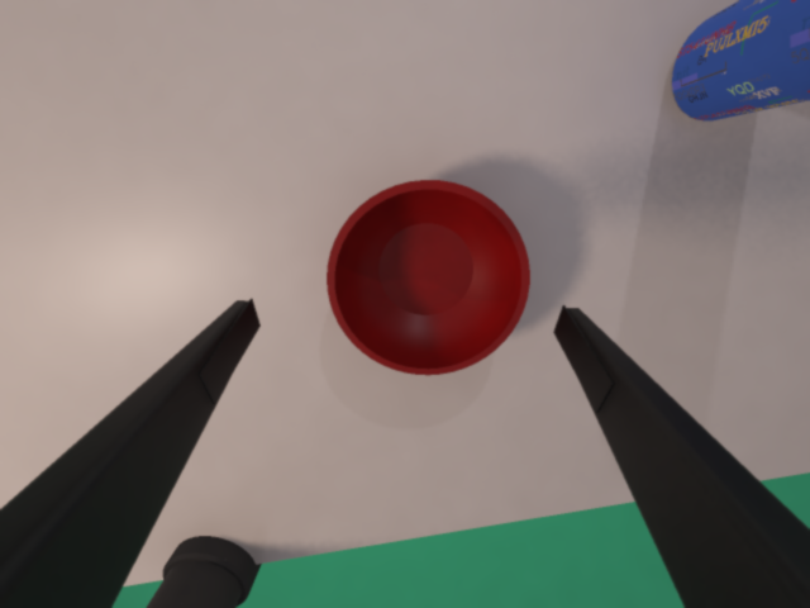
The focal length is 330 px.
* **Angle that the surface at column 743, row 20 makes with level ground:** 90°
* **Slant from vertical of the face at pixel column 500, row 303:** 26°
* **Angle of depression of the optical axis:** 70°
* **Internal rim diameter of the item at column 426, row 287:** 4.4 inches
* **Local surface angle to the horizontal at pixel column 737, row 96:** 90°
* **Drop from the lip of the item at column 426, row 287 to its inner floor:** 1.5 inches
